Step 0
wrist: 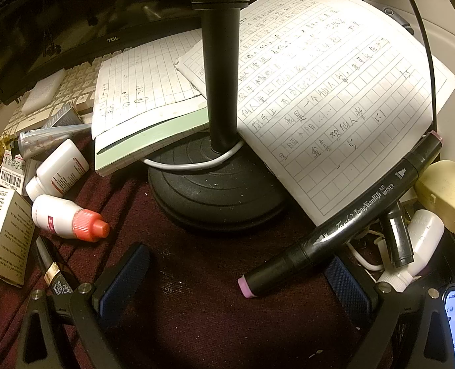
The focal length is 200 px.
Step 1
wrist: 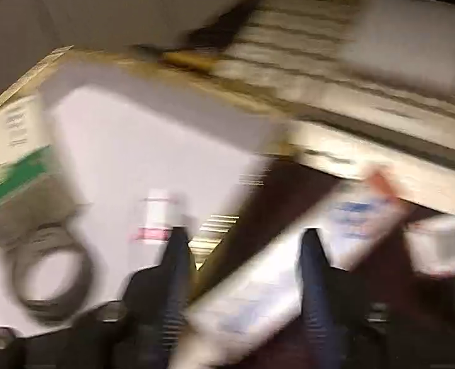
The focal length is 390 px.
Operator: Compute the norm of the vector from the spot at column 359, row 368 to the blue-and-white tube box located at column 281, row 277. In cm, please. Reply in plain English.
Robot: Somewhere around 10.9 cm.
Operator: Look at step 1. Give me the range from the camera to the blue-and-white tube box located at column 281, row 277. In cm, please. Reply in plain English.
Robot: Its depth is about 17.7 cm.
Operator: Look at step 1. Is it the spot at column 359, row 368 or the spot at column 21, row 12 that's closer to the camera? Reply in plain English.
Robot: Closer: the spot at column 359, row 368
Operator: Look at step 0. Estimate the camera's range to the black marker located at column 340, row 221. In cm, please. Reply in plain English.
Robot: Close to 8.5 cm.
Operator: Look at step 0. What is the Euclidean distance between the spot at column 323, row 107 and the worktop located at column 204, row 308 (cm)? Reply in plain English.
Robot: Around 13.1 cm.
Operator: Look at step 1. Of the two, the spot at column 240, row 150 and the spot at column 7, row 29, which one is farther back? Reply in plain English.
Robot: The more distant is the spot at column 7, row 29.
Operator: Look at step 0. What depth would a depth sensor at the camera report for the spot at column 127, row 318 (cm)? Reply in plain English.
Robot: Its depth is about 8.7 cm.
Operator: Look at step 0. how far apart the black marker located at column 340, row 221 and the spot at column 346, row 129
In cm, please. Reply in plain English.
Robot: I'd say 5.3 cm.
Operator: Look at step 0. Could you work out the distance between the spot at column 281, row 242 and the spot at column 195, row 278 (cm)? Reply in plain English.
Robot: It's about 5.2 cm.
